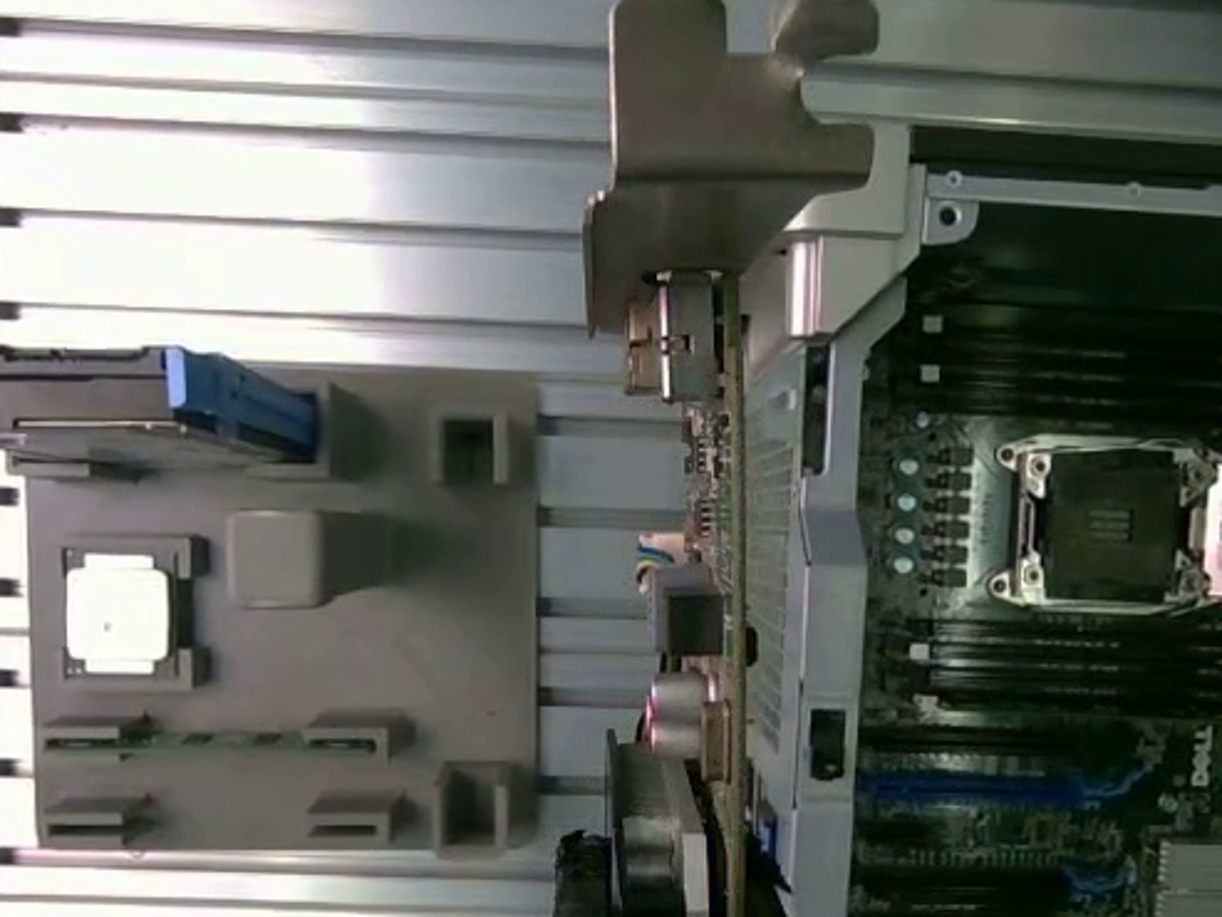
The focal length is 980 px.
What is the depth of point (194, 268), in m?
0.420
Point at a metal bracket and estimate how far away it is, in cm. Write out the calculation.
Position in the image: (717, 147)
Edge pixels: (613, 163), (871, 163)
Apparent span = 871 - 613 = 258 px
Physical span ≈ 2.8 cm
Distance = focal length · physical span / apparent span = 980 · 2.8 / 258 = 10.6 cm
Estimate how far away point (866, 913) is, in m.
0.421
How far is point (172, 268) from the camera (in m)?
0.420
